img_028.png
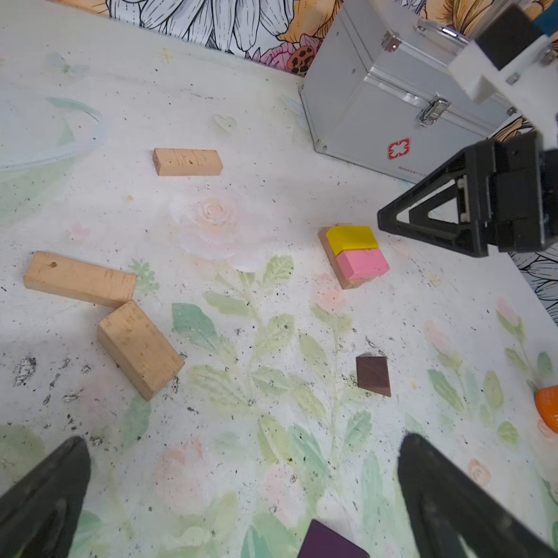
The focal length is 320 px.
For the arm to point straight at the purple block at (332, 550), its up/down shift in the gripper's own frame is 17.1 cm down.
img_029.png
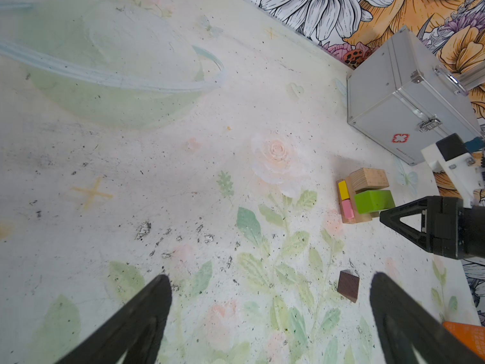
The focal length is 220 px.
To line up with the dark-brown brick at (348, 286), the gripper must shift right.
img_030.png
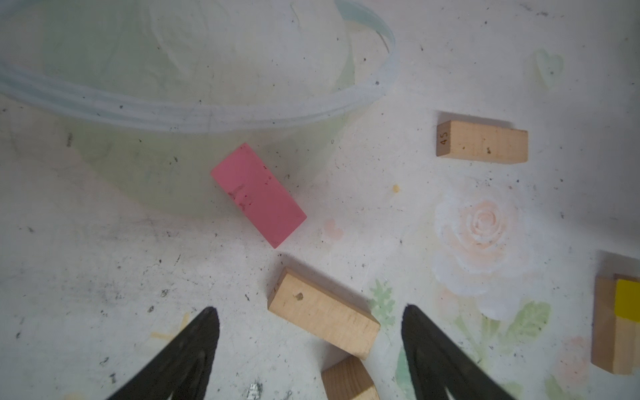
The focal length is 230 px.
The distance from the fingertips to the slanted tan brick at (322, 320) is 5.9 cm.
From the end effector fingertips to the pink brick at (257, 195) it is 7.6 cm.
